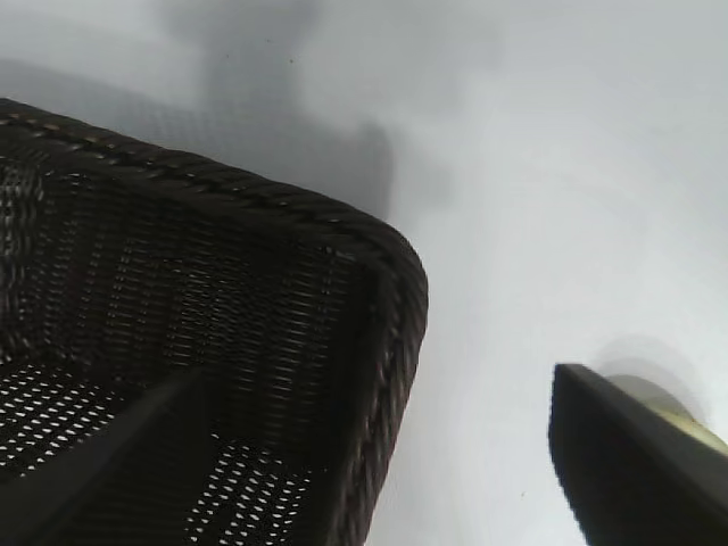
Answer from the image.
Okay, how far behind point (538,381) does point (156,93) sit in inches? No need to be exact. Number only. -> 2
Let me know the depth of point (633,265). (Unit: inches) No need to be exact. Number only. -> 12
closer one? point (76,58) / point (610,468) -> point (610,468)
